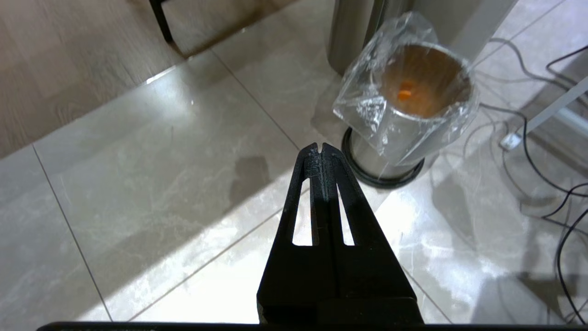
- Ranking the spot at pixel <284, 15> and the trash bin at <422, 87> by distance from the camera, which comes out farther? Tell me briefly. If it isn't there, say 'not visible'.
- The spot at pixel <284, 15> is farther.
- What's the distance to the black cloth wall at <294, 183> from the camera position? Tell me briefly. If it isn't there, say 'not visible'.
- not visible
